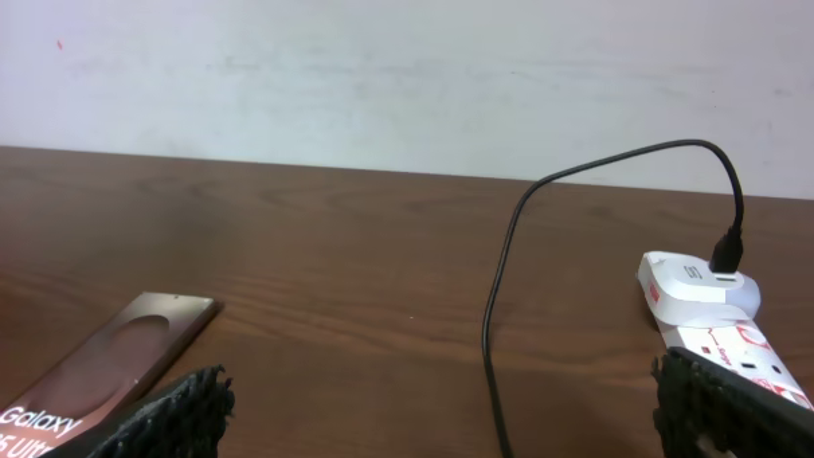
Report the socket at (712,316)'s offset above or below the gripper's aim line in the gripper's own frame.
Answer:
4.1 inches down
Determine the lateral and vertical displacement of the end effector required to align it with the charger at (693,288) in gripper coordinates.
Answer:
7.4 inches to the right / 3.4 inches down
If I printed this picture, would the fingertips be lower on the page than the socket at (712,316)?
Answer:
yes
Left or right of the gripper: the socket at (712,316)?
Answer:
right
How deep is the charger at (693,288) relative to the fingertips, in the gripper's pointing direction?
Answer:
approx. 7.6 inches
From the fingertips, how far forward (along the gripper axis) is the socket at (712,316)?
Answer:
approx. 7.3 inches
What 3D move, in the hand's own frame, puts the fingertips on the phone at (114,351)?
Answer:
9.2 inches to the left / 5.5 inches down / 7.3 inches forward
